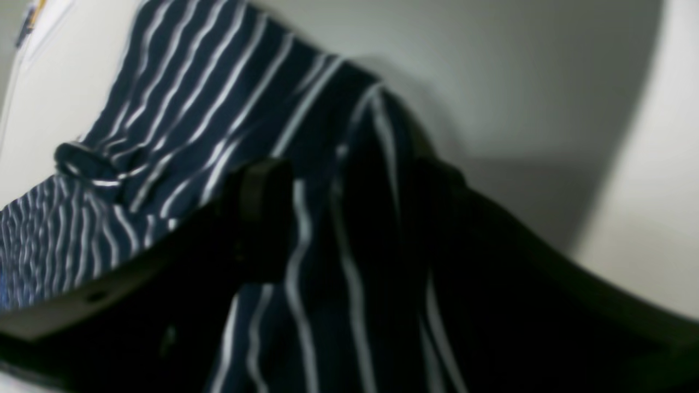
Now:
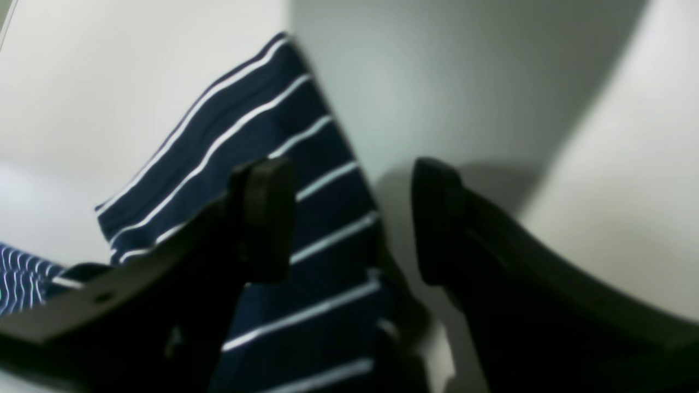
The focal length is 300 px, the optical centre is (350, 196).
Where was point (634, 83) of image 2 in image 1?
[610, 221]
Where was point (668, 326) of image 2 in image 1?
on the gripper
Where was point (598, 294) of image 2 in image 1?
on the gripper
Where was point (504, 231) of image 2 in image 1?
on the gripper
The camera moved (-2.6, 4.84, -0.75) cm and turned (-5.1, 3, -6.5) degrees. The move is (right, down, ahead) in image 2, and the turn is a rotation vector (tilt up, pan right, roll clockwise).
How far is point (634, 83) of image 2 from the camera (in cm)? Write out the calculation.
In image 1: (610, 221)
Lens distortion: small
Corrected for the turn = (610, 221) rotated by (5.1, -3, 6.5) degrees = (579, 221)
Shift in y = 221 − 83 = 138 px
Pixels from centre = 221 − 196 = 25 px
Depth = (focal length × move down − pixels from centre × move ahead) / shift = (300 × 4.84 − 25 × (-0.75)) / 138 = (1452 − (-18.75)) / 138 = 1470.75 / 138 = 10.7 cm
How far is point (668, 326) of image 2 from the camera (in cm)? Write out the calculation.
In image 1: it moves with the camera, so can't triangulate
Depth by eye ≈ 4.5 cm
